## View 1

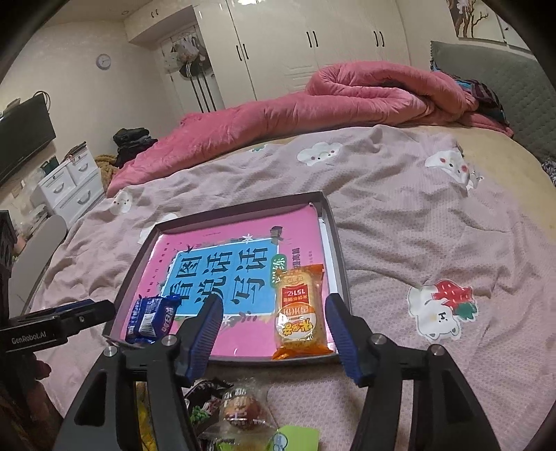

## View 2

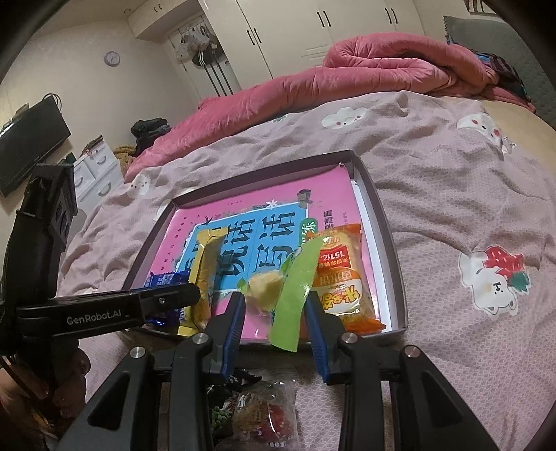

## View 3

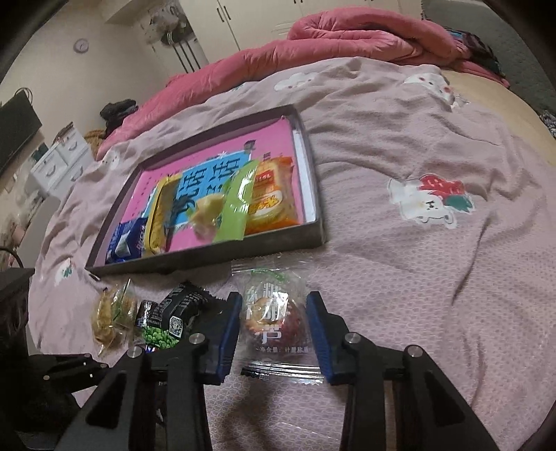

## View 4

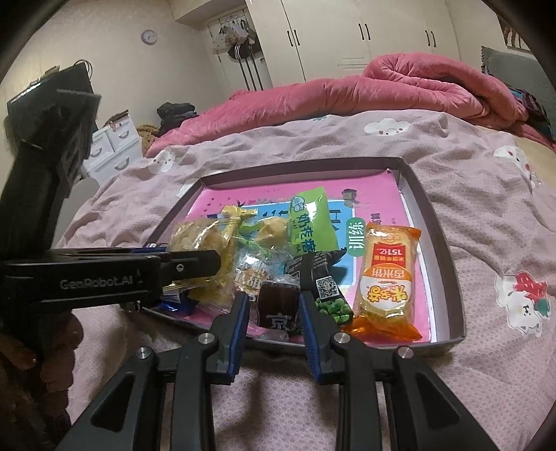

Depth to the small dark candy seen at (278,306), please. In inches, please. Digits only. 4.7
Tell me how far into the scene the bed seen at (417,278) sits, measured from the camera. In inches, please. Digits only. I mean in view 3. 4.5
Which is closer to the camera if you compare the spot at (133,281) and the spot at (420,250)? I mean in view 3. spot at (420,250)
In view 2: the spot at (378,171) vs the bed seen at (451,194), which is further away spot at (378,171)
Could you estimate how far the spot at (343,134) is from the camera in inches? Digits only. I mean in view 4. 13.1
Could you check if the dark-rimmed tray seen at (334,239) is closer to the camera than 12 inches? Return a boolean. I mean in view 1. True
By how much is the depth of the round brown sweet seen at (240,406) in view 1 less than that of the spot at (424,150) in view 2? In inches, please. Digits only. 3.3
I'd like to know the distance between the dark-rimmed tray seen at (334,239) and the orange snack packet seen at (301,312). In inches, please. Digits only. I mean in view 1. 3.9
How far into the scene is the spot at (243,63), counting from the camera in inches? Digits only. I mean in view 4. 90.0
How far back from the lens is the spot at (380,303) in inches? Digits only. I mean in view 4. 4.4
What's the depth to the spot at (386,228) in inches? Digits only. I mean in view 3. 5.5
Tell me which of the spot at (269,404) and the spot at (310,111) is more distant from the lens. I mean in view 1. spot at (310,111)
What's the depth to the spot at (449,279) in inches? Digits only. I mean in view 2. 5.1
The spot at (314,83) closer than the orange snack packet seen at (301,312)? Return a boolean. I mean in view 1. False
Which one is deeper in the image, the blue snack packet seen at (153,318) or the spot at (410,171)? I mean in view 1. spot at (410,171)
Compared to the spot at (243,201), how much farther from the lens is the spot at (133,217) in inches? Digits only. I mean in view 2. 4.2
